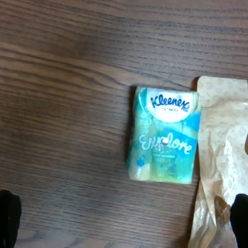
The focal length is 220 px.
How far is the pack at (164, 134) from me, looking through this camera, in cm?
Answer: 17.2
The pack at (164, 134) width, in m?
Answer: 0.050
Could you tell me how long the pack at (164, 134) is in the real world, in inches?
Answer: 2.8
